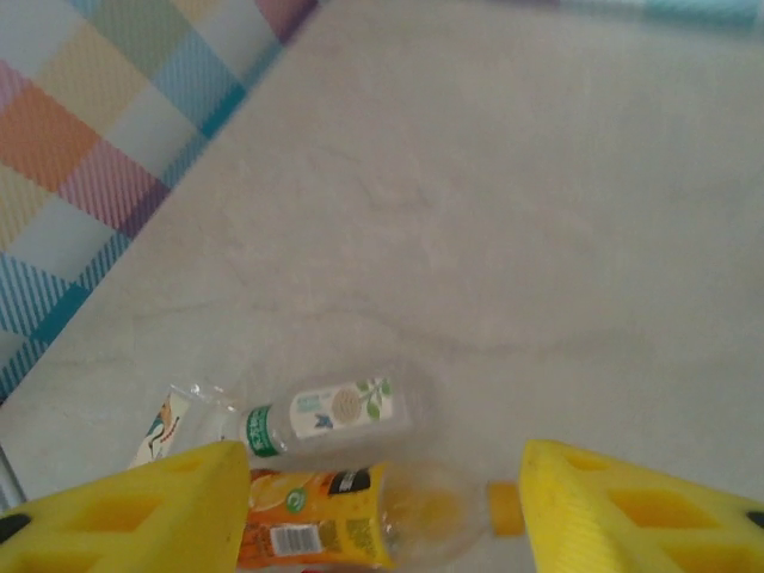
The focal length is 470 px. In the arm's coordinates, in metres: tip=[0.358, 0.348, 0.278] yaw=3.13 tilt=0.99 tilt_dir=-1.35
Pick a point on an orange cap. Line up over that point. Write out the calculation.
Orange cap: pixel (507, 522)
Going straight down, the gripper lands at: (506, 511)
Error right in the picture ≈ 0.000 m
Error up in the picture ≈ -0.006 m
Picture right, in the arm's axes = (cos(yaw), sin(yaw)) = (cos(3.13), sin(3.13)) = (-1.000, 0.012)
Picture up, in the arm's axes = (-sin(yaw), cos(yaw)) = (-0.012, -1.000)
Move = error right × picture right + error up × picture up = 0.000 × (-1.000, 0.012) + (-0.006) × (-0.012, -1.000) = (0.000, 0.006) m
New position = tip + move = (0.358, 0.348) + (0.000, 0.006) = (0.358, 0.354) m
Length of the move = √(0.000² + 0.006²) = 0.006 m
Lined up already (within 0.02 m)? 0.006 < 0.02, so yes
